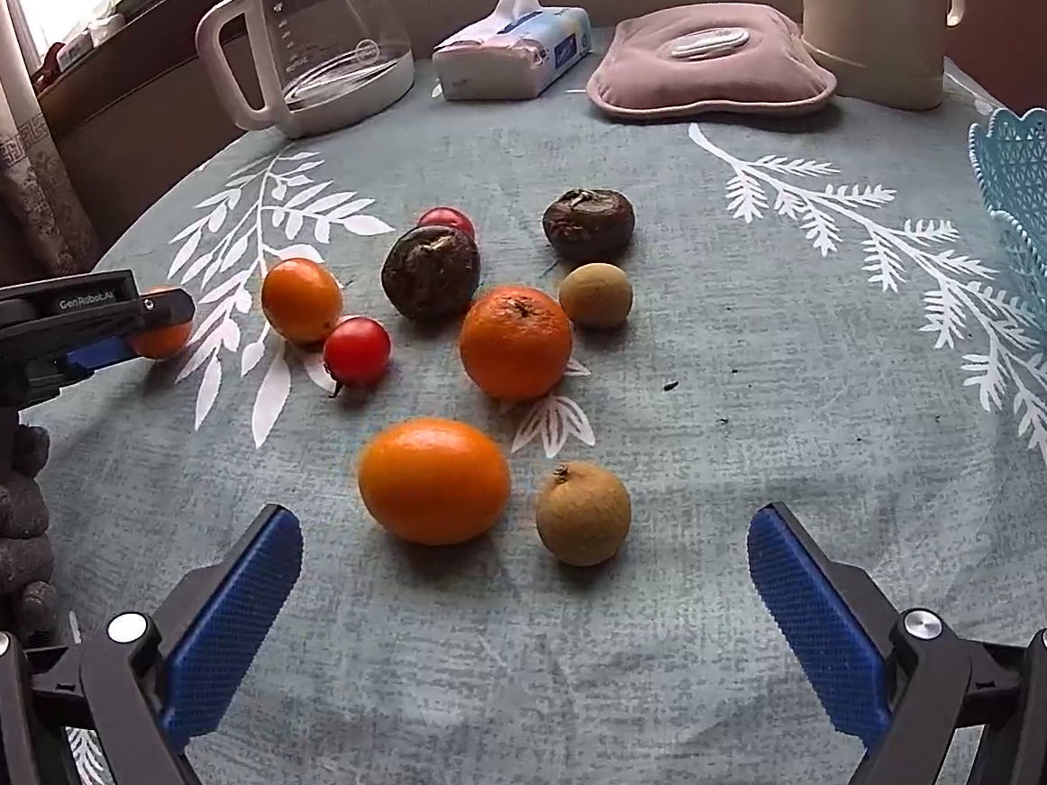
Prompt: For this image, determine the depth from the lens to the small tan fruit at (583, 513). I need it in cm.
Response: Roughly 13.7 centimeters

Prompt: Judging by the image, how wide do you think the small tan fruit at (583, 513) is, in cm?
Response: Roughly 2.5 centimeters

